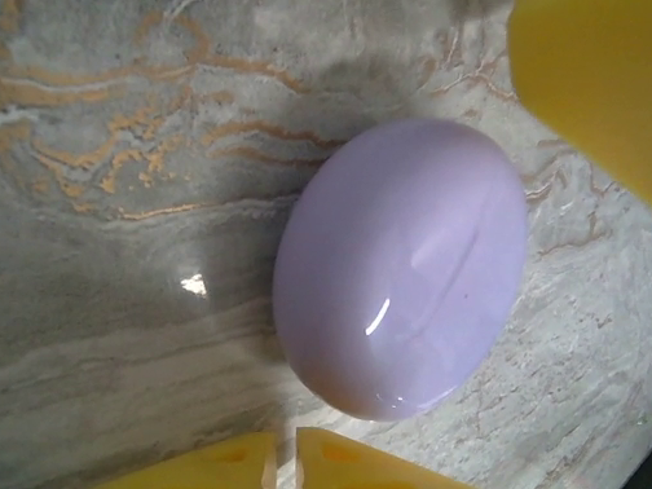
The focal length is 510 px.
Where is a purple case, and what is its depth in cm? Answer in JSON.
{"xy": [400, 268], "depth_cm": 6.8}
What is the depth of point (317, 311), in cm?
6.7
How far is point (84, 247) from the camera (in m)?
0.06
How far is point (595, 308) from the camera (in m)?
0.17
